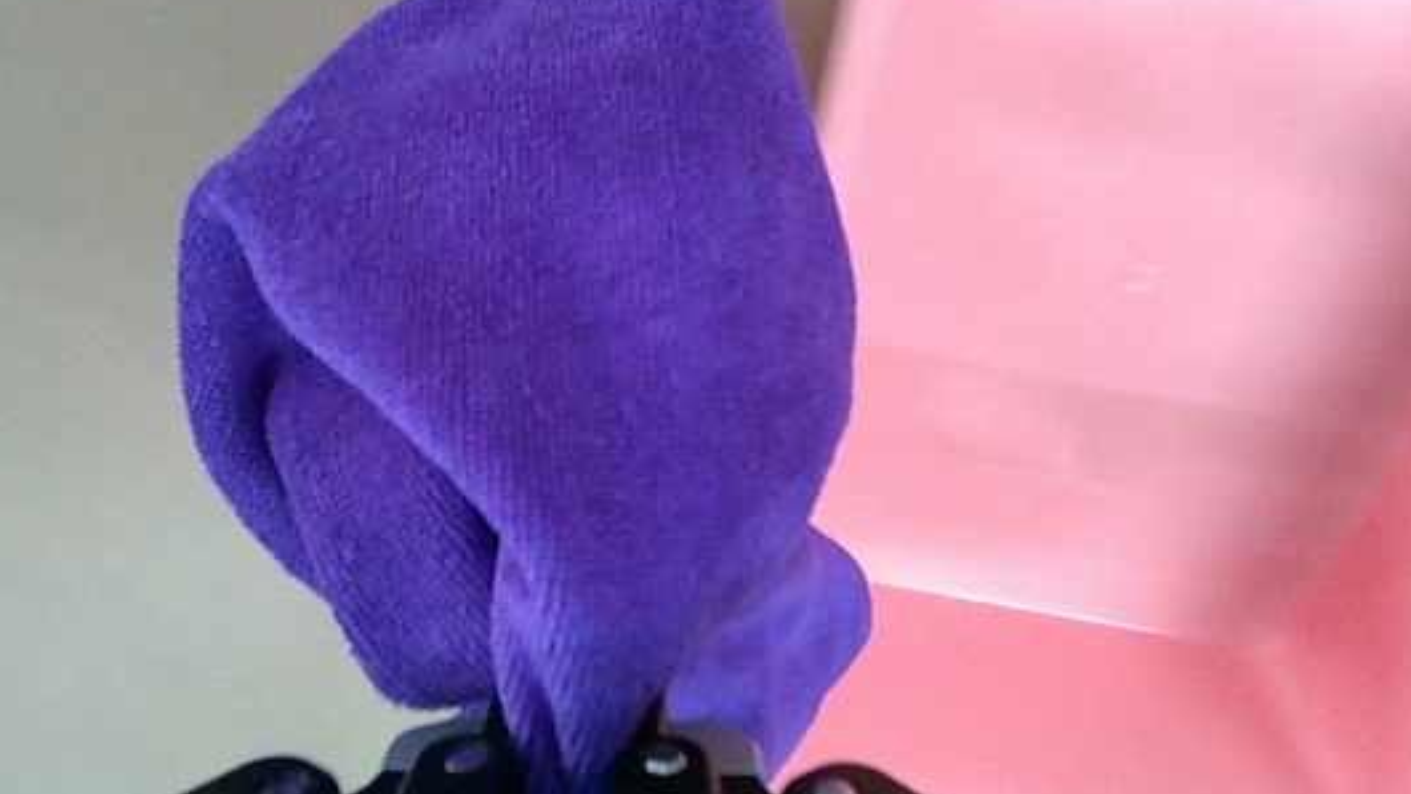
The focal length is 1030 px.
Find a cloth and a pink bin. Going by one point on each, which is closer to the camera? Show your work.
Cloth: pixel (517, 278), depth: about 12.6 cm
Pink bin: pixel (1170, 89), depth: about 29.6 cm
Compare the depths: 12.6 < 29.6
Closer to the camera: cloth
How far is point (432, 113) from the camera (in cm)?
13.3
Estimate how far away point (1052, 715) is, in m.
0.36
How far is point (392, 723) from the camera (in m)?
0.48
